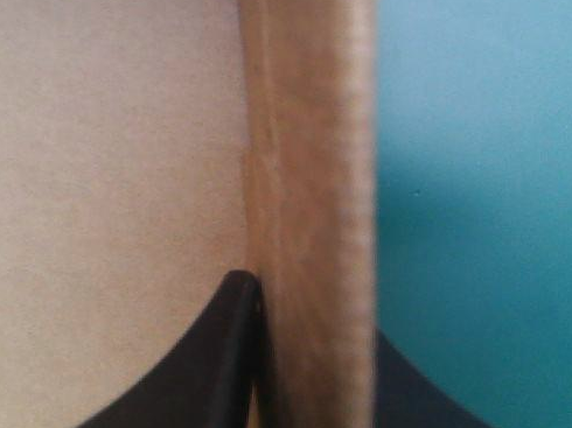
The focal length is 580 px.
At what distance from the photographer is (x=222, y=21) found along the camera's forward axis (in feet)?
0.41

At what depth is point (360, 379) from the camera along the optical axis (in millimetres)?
82

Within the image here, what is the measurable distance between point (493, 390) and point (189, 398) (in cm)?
12.1

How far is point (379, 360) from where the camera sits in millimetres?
87

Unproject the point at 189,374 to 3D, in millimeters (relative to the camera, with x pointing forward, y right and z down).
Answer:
(82, -13, 22)

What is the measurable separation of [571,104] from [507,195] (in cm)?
2.8

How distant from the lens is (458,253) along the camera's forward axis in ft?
0.52

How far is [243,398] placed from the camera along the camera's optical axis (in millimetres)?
99

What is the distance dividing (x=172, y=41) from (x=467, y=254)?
0.10 meters

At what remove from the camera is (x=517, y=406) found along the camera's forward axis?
6.76 inches

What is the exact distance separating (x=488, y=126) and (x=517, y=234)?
31 millimetres

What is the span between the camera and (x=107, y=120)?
131 millimetres

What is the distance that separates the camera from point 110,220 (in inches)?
5.46

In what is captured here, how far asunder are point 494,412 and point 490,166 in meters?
0.07

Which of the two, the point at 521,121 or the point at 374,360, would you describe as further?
the point at 521,121

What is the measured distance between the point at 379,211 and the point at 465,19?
0.05 m

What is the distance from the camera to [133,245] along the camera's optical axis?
0.461 feet

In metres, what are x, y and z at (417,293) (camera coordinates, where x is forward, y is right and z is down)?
(0.162, 0.036, 0.022)

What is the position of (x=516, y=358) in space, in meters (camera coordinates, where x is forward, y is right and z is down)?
(0.167, 0.064, 0.040)

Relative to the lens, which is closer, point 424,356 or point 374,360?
point 374,360
